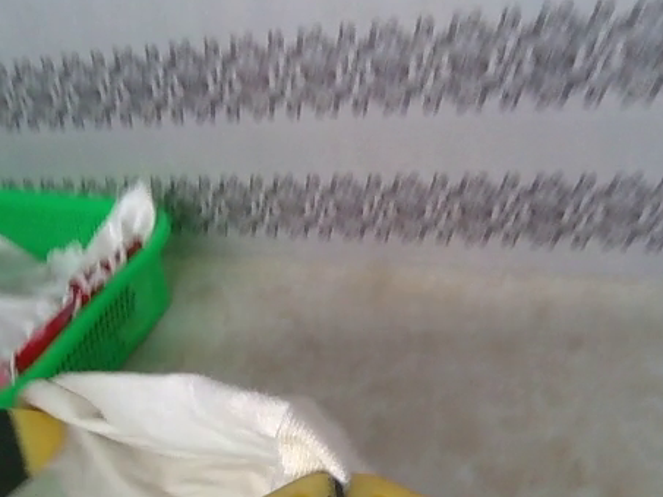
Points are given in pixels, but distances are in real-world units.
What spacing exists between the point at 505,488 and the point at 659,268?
0.803 ft

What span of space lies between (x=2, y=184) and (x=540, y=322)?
62.1 centimetres

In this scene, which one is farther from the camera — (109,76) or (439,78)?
(109,76)

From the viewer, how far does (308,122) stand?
507 millimetres

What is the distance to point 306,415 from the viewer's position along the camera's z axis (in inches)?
4.36

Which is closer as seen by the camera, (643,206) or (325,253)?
(643,206)

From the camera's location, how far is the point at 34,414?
28.3cm

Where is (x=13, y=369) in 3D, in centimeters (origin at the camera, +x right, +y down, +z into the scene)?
(-24.3, 9.2, 43.5)

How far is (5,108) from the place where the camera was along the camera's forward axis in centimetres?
60.8

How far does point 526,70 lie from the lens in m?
0.422

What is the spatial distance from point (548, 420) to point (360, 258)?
0.248 meters

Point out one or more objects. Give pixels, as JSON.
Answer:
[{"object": "cloth", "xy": [166, 443]}]

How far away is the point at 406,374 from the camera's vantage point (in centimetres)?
47.3

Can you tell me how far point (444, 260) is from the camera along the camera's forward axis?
1.825ft

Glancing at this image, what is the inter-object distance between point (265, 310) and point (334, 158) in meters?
0.164

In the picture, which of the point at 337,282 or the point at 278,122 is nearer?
the point at 278,122

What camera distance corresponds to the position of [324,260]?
0.607 meters

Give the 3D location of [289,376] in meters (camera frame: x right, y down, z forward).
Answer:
(-0.037, 0.112, 0.498)
